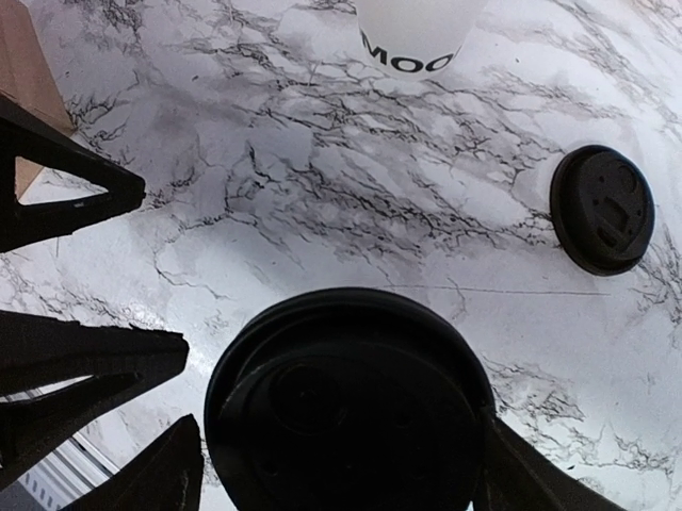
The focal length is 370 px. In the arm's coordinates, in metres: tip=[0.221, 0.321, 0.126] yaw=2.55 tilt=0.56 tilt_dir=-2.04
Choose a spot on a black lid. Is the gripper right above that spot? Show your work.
Black lid: at (600, 199)
Spot straight below the gripper: (336, 438)
Gap right in the image ≈ 0.160 m
Gap up in the image ≈ 0.093 m
Image right, in the arm's axes = (cos(yaw), sin(yaw)) = (cos(2.55), sin(2.55)) = (-0.830, 0.558)
Image up, in the arm's axes = (-sin(yaw), cos(yaw)) = (-0.558, -0.830)
Move = gap right × image right + gap up × image up = 0.160 × (-0.830, 0.558) + 0.093 × (-0.558, -0.830) = (-0.185, 0.012) m
New position = tip + move = (0.221, 0.321) + (-0.185, 0.012) = (0.036, 0.333) m
Distance to move = √((-0.185)² + 0.012²) = 0.185 m
Lined up (within 0.02 m)? 0.185 ≥ 0.02, so no
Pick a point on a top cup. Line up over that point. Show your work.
Top cup: at (412, 37)
Spot straight below the gripper: (336, 438)
Gap right in the image ≈ 0.038 m
Gap up in the image ≈ 0.170 m
Image right, in the arm's axes = (cos(yaw), sin(yaw)) = (cos(2.55), sin(2.55)) = (-0.830, 0.558)
Image up, in the arm's axes = (-sin(yaw), cos(yaw)) = (-0.558, -0.830)
Move = gap right × image right + gap up × image up = 0.038 × (-0.830, 0.558) + 0.170 × (-0.558, -0.830) = (-0.126, -0.120) m
New position = tip + move = (0.221, 0.321) + (-0.126, -0.120) = (0.095, 0.201) m
Distance to move = √((-0.126)² + (-0.120)²) = 0.174 m
Lined up before the move (within 0.02 m)? 0.174 ≥ 0.02, so no
